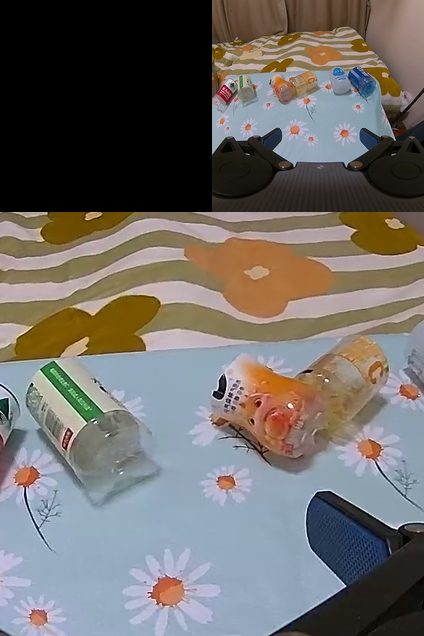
**Question:** Could you estimate how far the green-label cup seen at (x=87, y=428) is from the camera? Roughly is fine.
**Answer:** Approx. 36 cm.

**Question:** How long would a straight line from the yellow cup seen at (x=349, y=376) to the surface at (x=38, y=544) be? Roughly is fine.
**Answer:** Approx. 28 cm.

**Question:** Which one is closer to the lens, the flowered quilt seen at (x=84, y=263) or the table seen at (x=221, y=565), in this image?
**Answer:** The table.

**Question:** Is the distance from the camera to the yellow cup seen at (x=349, y=376) smaller than the distance from the camera to the surface at (x=116, y=378)? (Y/N)
**Answer:** Y.

**Question:** Estimate the distance that separates the surface at (x=294, y=463) and the green-label cup seen at (x=87, y=428). Roughly is fine.
**Answer:** Approx. 17 cm.

**Question:** Is the orange cup seen at (x=265, y=411) nearer the camera than the surface at (x=419, y=223) is? (Y/N)
**Answer:** Y.

